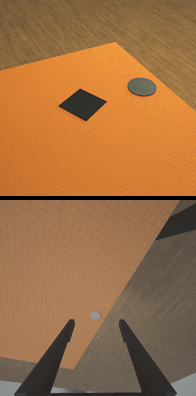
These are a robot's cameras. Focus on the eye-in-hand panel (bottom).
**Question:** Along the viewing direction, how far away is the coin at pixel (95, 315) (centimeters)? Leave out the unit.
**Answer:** 19.5

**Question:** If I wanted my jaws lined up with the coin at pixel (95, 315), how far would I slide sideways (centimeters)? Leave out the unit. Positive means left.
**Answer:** 0.4

